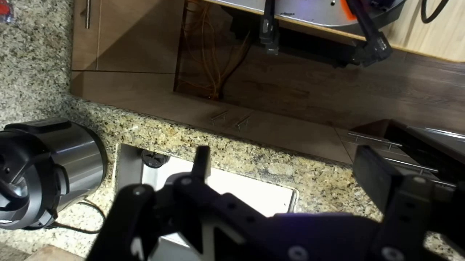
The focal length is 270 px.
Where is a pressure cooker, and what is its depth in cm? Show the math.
Pixel: (72, 156)
Opposite edges: (53, 118), (53, 222)
Apparent span = 222 - 118 = 104 px
Real span ≈ 26.2 cm
Depth = focal length · real span / apparent span = 270 · 26.2 / 104 = 68.0 cm
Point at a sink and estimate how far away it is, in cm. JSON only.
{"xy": [254, 188], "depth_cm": 79.2}
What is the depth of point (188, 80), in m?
1.51
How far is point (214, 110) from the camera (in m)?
1.11
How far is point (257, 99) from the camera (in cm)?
144.3
